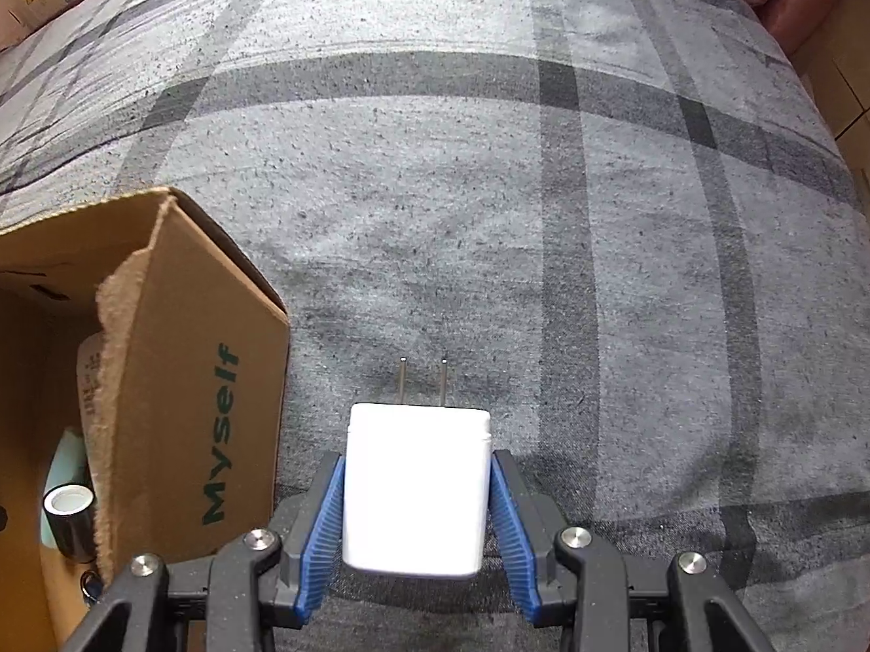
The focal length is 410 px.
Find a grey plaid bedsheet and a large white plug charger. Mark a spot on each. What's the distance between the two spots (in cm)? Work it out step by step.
Grey plaid bedsheet: at (514, 141), depth ≈ 21.4 cm
Large white plug charger: at (416, 463), depth ≈ 10.4 cm
Gap across the image ≈ 16.9 cm
Depth gap = 21.4 - 10.4 = 11.0 cm
Straight-line distance = √(gap across the image² + depth gap²) = √(16.9² + 11.0²) = 20.2 cm
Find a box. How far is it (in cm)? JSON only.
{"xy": [194, 348], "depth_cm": 11.4}
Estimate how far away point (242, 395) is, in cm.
14.8
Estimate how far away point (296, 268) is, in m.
0.205
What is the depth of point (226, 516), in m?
0.133
